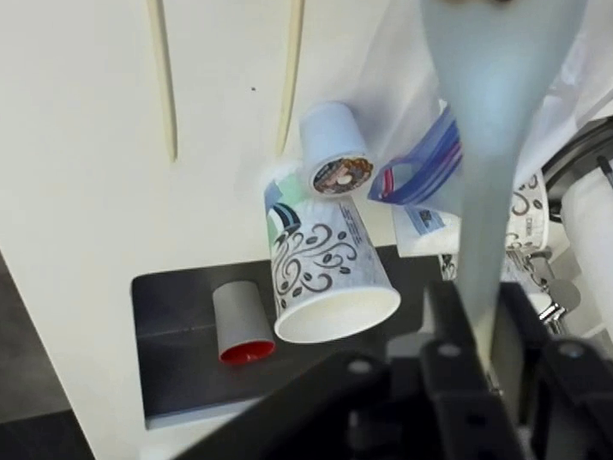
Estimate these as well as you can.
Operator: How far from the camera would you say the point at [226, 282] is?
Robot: 105.2 centimeters
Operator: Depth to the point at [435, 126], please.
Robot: 34.5 centimeters
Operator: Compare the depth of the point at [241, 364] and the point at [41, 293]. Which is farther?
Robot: The point at [241, 364]
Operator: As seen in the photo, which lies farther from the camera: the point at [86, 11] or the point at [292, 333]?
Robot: The point at [292, 333]
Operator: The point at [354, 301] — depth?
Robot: 41.3 centimeters
